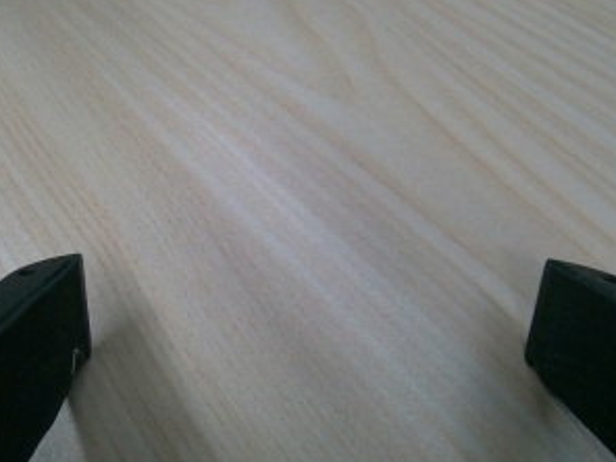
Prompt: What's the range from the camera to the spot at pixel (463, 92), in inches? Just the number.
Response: 5.4

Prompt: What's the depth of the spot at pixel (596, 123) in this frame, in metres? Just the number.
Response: 0.135

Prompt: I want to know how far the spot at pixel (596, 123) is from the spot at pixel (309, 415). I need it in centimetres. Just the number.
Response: 11.3

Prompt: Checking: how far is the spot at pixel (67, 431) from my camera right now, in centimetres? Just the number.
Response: 8.5

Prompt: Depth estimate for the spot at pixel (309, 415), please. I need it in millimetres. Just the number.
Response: 92

